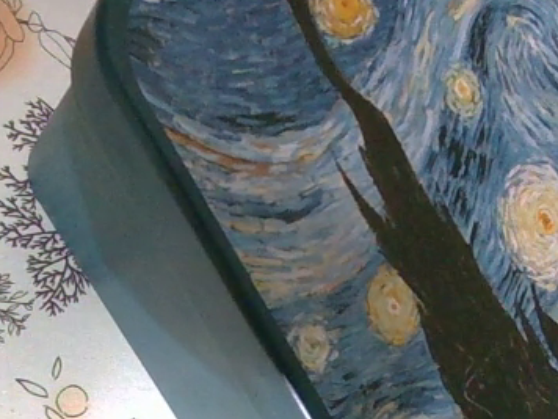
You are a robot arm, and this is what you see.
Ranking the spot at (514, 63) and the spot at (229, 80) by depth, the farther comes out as the spot at (514, 63).
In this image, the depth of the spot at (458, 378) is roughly ninety-seven millimetres.
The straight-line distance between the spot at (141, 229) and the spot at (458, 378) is fifty-six millimetres.
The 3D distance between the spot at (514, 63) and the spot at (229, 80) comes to sixty millimetres.
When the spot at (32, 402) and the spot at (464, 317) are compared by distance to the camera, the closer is the spot at (464, 317).
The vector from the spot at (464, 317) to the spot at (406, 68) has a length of forty-two millimetres.
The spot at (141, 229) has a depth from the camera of ninety-six millimetres.
